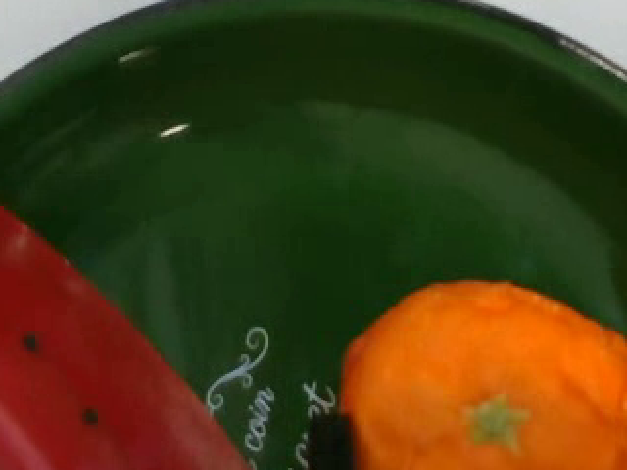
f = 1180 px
how about the spot at (386, 175), is it farther than 60 cm from the camera
True or false?
False
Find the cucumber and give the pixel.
This photo doesn't show any cucumber.
Camera-to-spot at (310, 204) range? Give it in centimeters.
The depth is 28.1 cm.
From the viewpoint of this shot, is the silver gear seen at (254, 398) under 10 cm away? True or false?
I can't see the silver gear here.
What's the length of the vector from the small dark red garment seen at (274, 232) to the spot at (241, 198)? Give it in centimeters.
I can't spot any small dark red garment.
